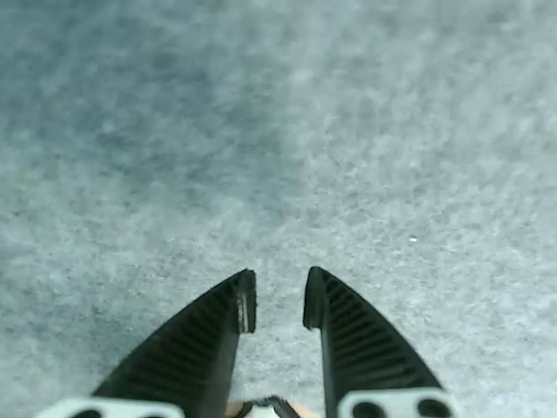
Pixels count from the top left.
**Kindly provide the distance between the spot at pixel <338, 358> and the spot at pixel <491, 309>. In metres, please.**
They're about 0.098 metres apart.

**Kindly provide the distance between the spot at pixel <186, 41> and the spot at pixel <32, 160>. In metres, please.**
They're about 0.068 metres apart.

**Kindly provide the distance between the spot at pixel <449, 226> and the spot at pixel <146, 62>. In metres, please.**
They're about 0.113 metres apart.

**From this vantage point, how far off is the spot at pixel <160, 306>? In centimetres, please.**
Its depth is about 16.2 centimetres.

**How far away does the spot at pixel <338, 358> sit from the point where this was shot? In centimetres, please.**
9.0 centimetres, roughly.

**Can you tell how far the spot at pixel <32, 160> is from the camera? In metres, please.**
Its depth is about 0.131 metres.

